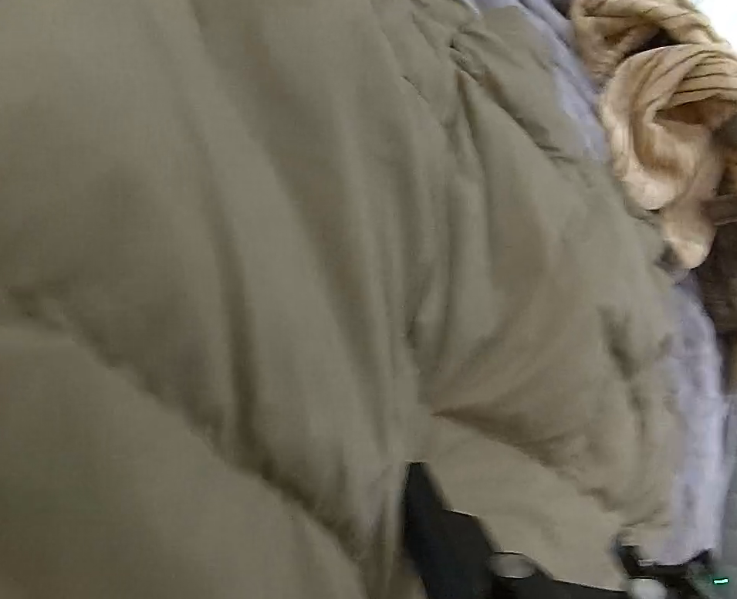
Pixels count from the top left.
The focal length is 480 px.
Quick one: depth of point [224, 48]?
Roughly 9.6 cm.
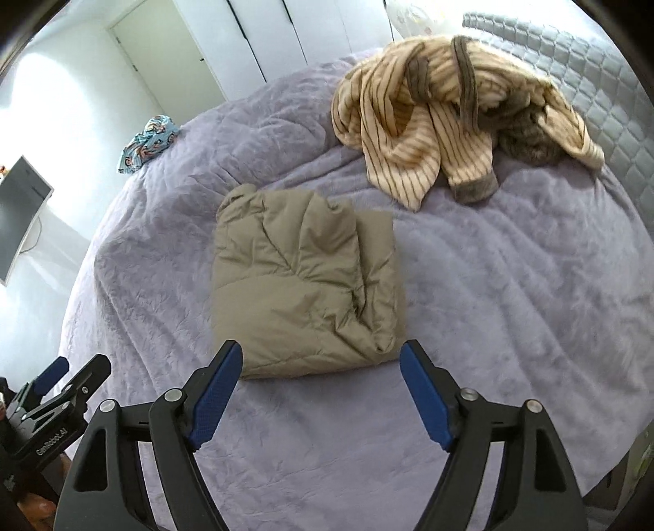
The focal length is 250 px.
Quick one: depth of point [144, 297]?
Roughly 42.3 cm.
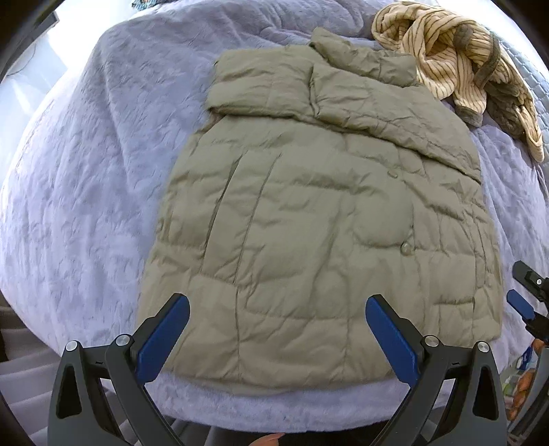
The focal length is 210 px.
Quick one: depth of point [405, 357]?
Roughly 5.8 cm.
